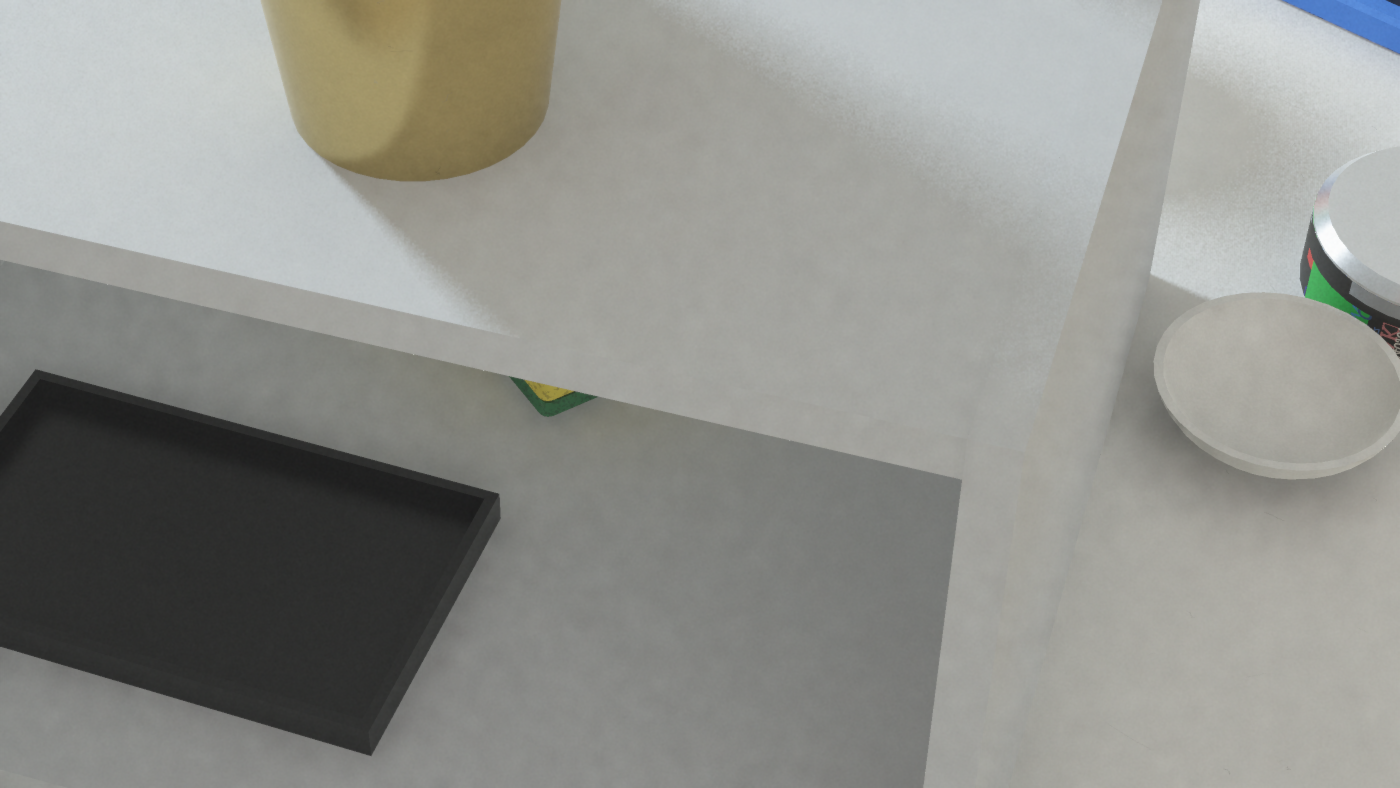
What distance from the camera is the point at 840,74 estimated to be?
62.3cm

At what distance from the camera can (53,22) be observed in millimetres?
632

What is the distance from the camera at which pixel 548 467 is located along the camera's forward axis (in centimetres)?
82.1

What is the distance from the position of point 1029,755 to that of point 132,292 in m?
0.330

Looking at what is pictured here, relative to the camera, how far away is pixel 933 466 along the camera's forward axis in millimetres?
547

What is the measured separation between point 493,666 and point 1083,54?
0.837ft

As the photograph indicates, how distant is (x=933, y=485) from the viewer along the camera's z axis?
2.684ft

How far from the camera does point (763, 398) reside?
54.8 cm

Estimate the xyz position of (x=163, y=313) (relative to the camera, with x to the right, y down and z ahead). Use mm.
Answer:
(-173, -26, 866)

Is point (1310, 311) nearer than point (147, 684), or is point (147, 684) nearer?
point (147, 684)

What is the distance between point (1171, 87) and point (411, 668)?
27.4cm

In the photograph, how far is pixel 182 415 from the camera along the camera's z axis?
818mm

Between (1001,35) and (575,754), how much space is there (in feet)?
0.783

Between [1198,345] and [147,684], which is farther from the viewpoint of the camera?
[1198,345]

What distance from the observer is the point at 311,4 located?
1.831 feet

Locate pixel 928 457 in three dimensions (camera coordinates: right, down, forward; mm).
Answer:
(47, 13, 546)

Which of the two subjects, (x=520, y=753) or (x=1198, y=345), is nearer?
(x=520, y=753)
